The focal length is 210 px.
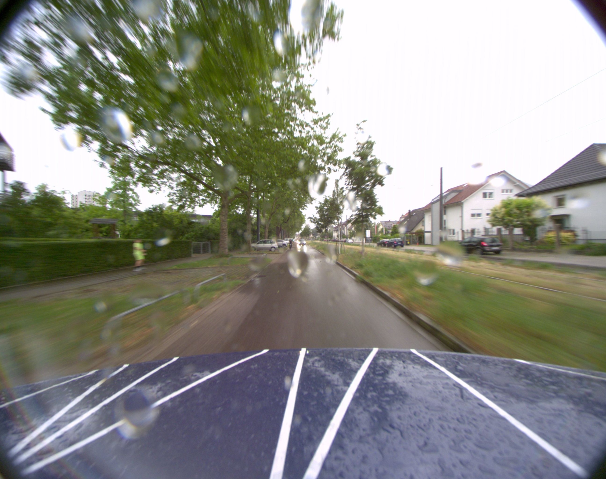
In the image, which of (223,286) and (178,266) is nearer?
(223,286)

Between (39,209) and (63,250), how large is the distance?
504 cm

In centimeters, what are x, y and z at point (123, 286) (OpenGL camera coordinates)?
(-658, -162, -774)

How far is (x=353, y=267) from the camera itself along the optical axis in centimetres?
1074

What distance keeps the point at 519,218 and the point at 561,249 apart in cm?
607

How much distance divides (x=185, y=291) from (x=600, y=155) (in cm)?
3737

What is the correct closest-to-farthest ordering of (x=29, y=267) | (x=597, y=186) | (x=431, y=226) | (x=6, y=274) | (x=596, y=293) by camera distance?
(x=596, y=293)
(x=6, y=274)
(x=29, y=267)
(x=597, y=186)
(x=431, y=226)

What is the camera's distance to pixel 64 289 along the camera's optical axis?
23.2 feet

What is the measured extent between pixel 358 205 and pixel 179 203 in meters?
16.1

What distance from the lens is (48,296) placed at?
6223 mm

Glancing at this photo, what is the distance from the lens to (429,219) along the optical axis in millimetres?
41536

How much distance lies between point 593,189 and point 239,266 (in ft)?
108

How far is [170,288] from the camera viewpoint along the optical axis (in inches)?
301

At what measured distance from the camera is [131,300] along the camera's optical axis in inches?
227

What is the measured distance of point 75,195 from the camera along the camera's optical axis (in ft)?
95.2

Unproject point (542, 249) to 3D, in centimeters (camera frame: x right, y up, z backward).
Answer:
(2002, -63, -1787)

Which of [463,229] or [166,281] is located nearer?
[166,281]

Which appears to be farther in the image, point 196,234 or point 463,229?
point 463,229

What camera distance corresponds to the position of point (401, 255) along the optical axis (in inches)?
760

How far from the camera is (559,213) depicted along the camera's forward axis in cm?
2297

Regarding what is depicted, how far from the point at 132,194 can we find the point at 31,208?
2167cm

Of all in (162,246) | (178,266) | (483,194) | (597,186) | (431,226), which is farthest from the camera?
(431,226)

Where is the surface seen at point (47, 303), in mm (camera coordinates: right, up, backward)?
(-6944, -1662, -5765)
